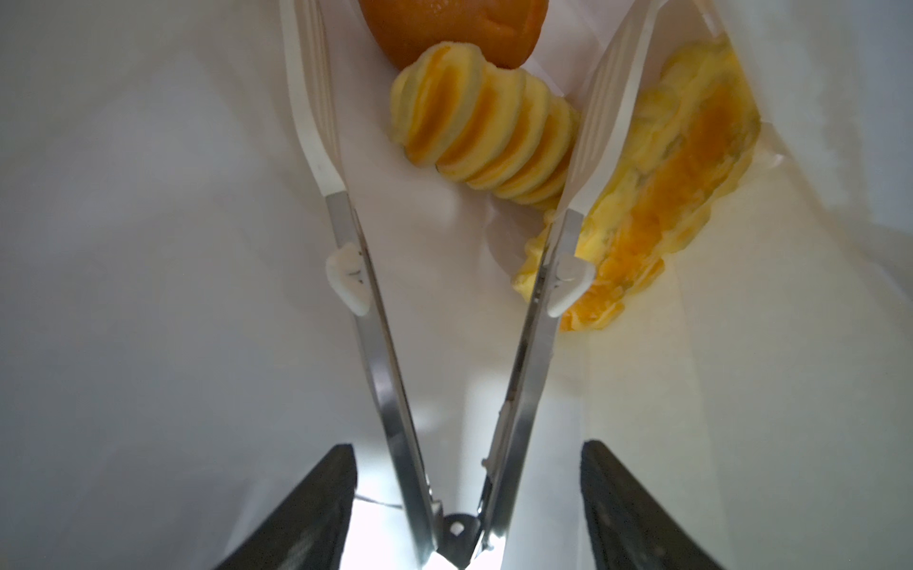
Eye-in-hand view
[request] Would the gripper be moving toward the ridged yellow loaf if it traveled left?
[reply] No
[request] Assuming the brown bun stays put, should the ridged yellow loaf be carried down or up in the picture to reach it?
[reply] Up
